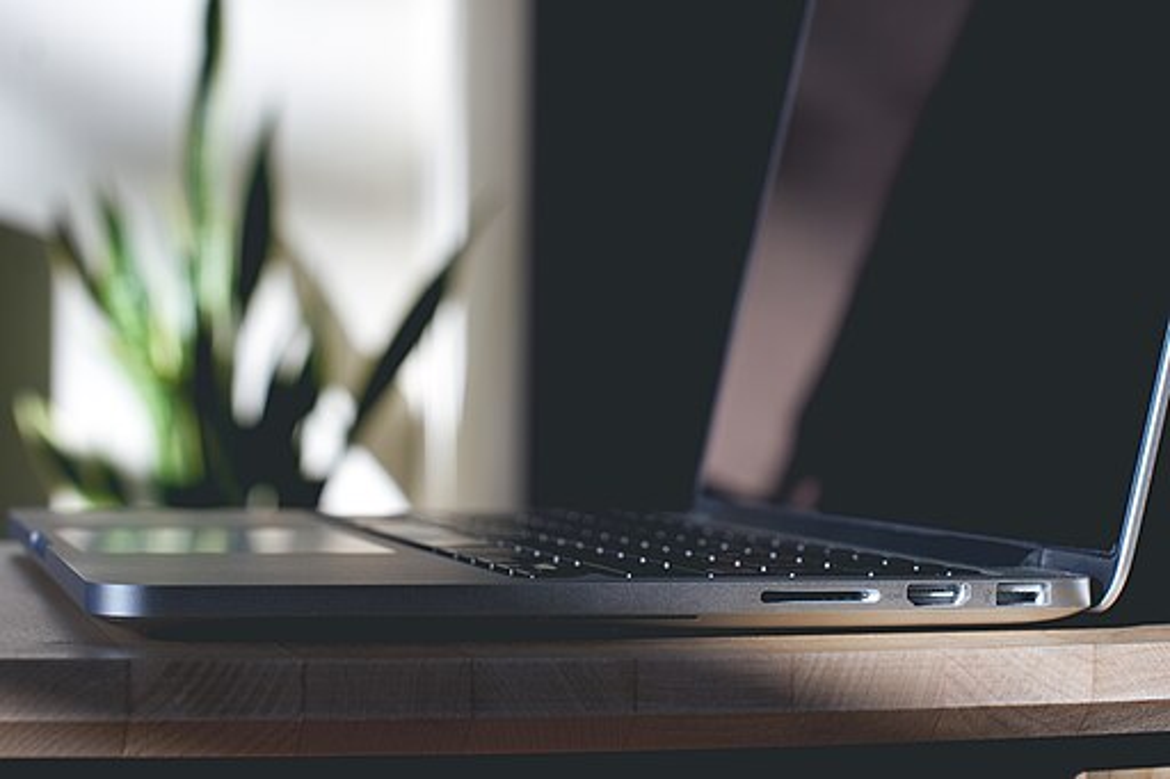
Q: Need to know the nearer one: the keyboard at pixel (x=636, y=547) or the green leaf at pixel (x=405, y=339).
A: It's the keyboard.
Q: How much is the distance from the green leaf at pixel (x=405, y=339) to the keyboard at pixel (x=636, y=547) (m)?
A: My estimate is 1.200 metres.
